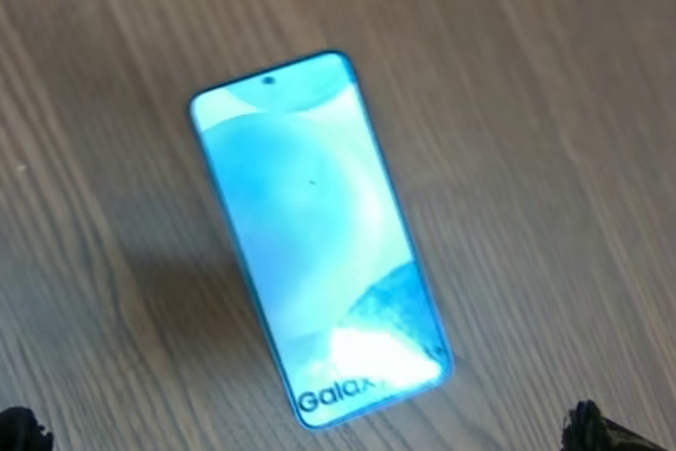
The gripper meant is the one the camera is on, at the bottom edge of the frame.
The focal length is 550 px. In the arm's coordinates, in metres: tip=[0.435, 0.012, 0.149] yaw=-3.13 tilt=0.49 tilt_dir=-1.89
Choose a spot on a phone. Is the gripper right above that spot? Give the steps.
Phone: pixel (281, 122)
Spot straight below the gripper: (249, 323)
Offset right in the picture ≈ 0.014 m
Offset up in the picture ≈ 0.092 m
Picture right, in the arm's axes = (cos(yaw), sin(yaw)) = (cos(-3.13), sin(-3.13)) = (-1.000, -0.012)
Picture up, in the arm's axes = (-sin(yaw), cos(yaw)) = (0.012, -1.000)
Move = offset right × picture right + offset up × picture up = 0.014 × (-1.000, -0.012) + 0.092 × (0.012, -1.000) = (-0.013, -0.092) m
Target = tip + move = (0.435, 0.012) + (-0.013, -0.092) = (0.422, -0.080) m
Distance to move = √((-0.013)² + (-0.092)²) = 0.093 m
Lined up (within 0.02 m)? 0.093 ≥ 0.02, so no
